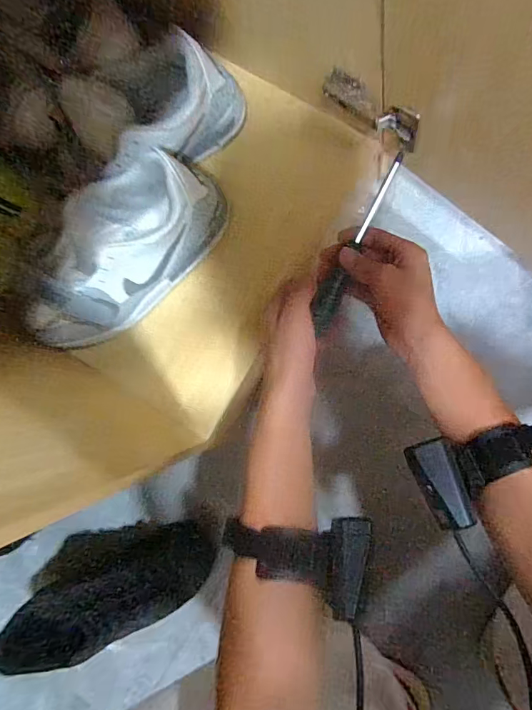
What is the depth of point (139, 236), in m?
0.426
